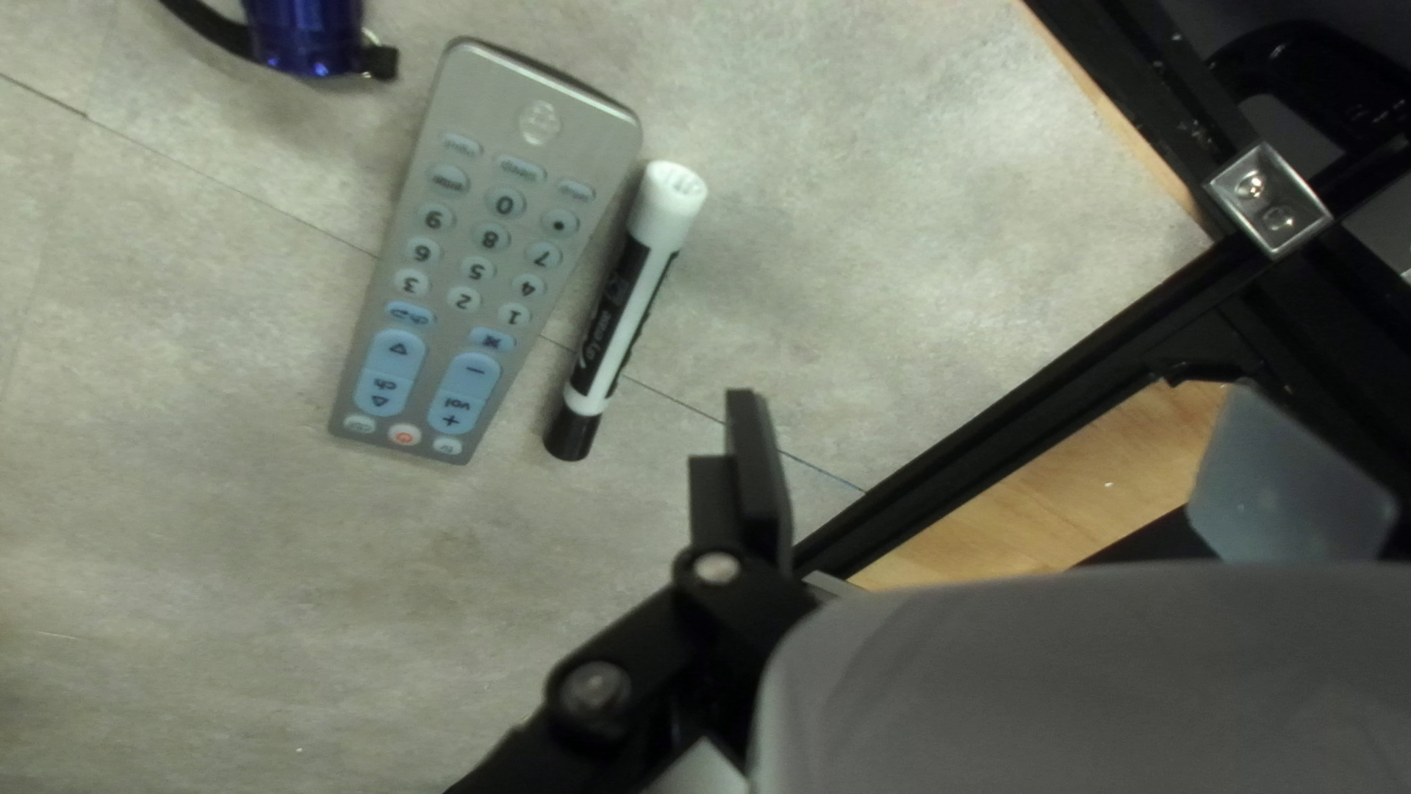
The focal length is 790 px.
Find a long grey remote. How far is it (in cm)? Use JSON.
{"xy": [526, 142], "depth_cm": 18.9}
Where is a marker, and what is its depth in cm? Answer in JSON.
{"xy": [663, 213], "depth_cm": 21.8}
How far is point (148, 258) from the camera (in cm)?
23.5
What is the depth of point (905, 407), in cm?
31.4
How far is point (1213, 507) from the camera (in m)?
0.15
